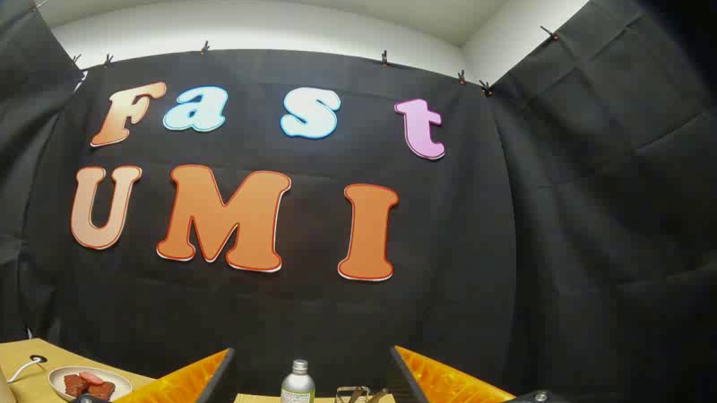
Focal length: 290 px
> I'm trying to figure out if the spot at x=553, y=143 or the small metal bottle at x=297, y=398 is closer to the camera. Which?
The small metal bottle at x=297, y=398.
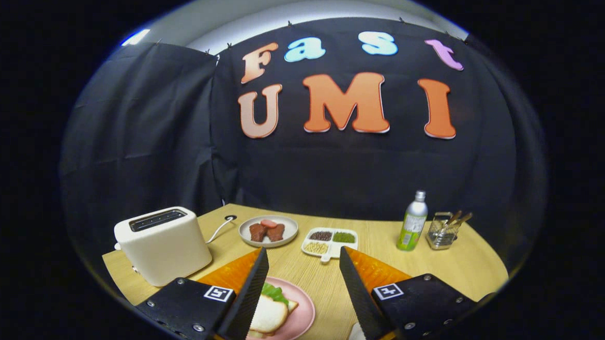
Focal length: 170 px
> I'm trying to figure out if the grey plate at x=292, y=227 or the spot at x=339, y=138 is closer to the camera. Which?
The grey plate at x=292, y=227.
